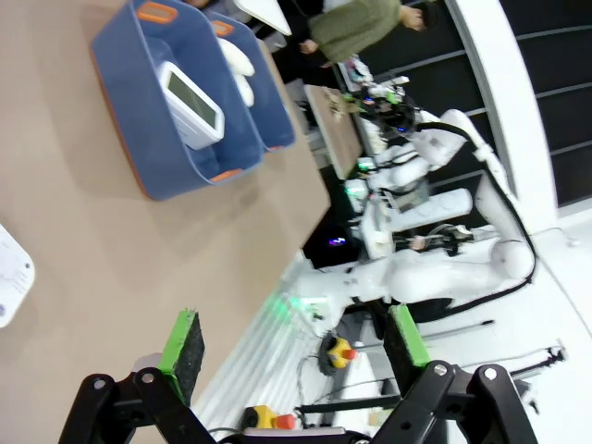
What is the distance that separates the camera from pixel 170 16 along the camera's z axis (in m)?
0.42

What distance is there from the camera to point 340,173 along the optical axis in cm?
190.3

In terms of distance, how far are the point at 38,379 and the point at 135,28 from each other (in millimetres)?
375

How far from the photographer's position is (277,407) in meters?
0.76

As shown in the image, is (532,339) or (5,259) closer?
(5,259)

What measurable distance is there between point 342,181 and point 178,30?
149.7cm

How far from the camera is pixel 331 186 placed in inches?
75.45

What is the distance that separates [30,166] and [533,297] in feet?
11.60

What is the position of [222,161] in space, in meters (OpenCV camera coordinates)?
(-0.122, -0.110, 0.545)

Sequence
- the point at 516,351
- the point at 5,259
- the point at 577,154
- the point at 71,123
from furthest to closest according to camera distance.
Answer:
1. the point at 577,154
2. the point at 516,351
3. the point at 71,123
4. the point at 5,259

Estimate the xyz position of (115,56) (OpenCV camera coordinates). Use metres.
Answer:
(-0.218, -0.206, 0.329)

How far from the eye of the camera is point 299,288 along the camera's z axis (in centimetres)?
100.6

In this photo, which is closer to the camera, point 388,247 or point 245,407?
point 245,407

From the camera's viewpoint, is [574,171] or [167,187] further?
[574,171]

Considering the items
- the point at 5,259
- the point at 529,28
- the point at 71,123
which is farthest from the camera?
the point at 529,28

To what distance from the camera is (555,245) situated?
116.81 inches

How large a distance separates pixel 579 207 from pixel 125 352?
14.935 ft

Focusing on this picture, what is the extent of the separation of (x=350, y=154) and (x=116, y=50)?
203.5cm

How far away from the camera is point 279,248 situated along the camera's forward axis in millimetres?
700

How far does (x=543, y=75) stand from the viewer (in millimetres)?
2620

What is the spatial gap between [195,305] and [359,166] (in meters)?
2.16

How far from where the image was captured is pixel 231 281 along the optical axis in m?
0.52

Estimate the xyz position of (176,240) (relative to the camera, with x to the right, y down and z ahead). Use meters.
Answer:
(-0.160, 0.019, 0.430)
